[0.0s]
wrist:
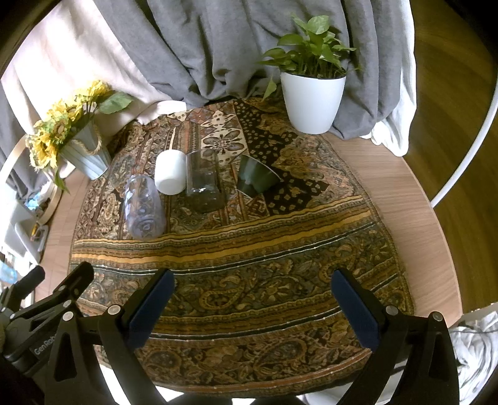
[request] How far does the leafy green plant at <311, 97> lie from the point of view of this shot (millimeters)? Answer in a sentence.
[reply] I'd estimate 312 mm.
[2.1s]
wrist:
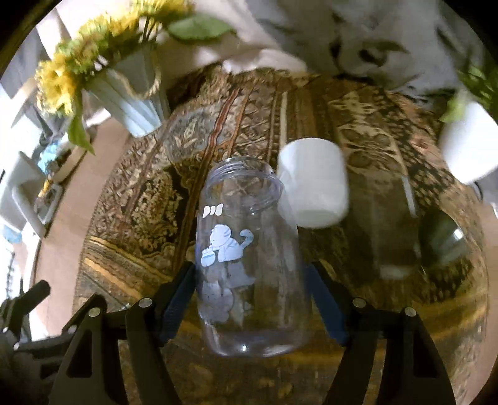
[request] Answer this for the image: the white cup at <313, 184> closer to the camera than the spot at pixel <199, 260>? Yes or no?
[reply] No
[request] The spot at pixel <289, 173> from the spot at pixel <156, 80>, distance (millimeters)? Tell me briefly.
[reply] Roughly 269 mm.
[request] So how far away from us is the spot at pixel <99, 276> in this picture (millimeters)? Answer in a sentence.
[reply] That's 193 mm.
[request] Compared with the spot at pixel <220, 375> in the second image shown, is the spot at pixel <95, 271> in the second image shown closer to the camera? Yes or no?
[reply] No
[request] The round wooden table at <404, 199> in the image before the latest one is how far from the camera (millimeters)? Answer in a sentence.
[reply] The round wooden table at <404, 199> in the image before the latest one sits about 290 mm away.
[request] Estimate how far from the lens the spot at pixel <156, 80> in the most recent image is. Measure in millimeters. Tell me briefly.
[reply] 228 mm, roughly.
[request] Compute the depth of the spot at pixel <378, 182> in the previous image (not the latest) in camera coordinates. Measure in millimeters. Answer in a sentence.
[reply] Its depth is about 318 mm.
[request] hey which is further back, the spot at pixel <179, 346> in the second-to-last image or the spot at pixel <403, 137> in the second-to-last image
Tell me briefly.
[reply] Probably the spot at pixel <403, 137> in the second-to-last image.
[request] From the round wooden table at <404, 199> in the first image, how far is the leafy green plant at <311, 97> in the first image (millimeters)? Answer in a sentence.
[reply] They're about 275 mm apart.
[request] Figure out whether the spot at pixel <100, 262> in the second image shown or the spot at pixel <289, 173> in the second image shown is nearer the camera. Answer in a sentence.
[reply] It's the spot at pixel <289, 173> in the second image shown.
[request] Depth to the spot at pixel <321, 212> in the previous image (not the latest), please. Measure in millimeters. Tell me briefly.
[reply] 298 mm from the camera.
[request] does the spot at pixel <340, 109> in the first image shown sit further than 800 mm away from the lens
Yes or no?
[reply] No
